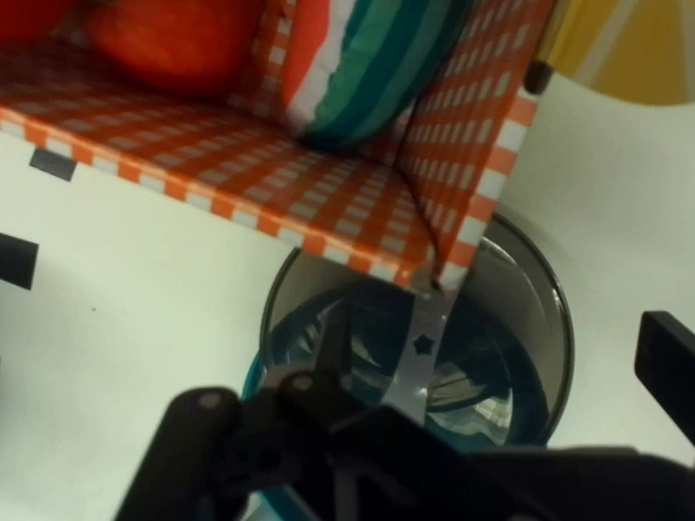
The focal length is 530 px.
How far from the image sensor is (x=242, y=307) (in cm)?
22.2

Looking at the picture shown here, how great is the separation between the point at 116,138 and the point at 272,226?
1.64 inches

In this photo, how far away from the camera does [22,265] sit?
0.761ft

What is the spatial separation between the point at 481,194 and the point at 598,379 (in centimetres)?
13.7

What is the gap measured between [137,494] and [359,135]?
4.72 inches

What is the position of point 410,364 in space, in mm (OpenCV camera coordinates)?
(21, 35, 175)

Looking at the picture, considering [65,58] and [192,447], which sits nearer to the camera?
[192,447]

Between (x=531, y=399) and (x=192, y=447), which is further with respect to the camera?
(x=531, y=399)

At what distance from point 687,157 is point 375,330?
13.4 cm

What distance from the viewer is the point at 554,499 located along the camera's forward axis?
0.265 feet

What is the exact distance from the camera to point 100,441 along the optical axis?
23.9cm

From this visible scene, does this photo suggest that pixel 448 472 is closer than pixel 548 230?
Yes

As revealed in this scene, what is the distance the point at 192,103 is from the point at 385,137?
6.8cm

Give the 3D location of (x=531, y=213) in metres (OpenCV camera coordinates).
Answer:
(0.072, -0.018, 0.202)

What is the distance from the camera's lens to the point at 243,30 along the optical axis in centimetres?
17.6

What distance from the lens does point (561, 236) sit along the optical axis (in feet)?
0.661

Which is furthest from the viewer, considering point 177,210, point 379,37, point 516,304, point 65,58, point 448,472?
point 177,210

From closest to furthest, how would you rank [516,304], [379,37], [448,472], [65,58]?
[448,472] → [379,37] → [65,58] → [516,304]

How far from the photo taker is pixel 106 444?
23.9 centimetres

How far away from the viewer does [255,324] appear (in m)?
0.222

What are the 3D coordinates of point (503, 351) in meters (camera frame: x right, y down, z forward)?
(0.056, 0.033, 0.187)

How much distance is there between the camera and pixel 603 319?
0.204m

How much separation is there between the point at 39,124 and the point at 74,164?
0.115 metres
